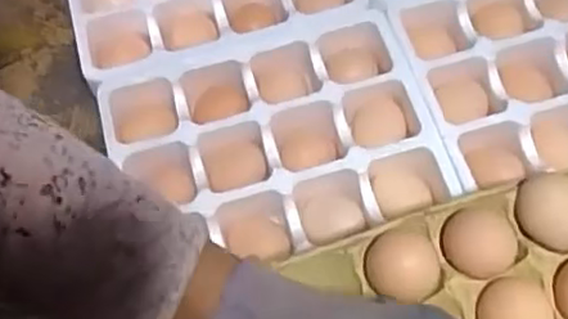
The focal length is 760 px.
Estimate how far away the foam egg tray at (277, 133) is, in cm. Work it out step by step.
Edge pixels: (141, 178), (429, 86)
Actual size ≈ 23.6 cm
Size in pixels = √((429 − 141)² + (178 − 86)²) = 302 px
Depth = focal length × actual size ÷ size in pixels = 760 × 23.6 ÷ 302 = 59.4 cm
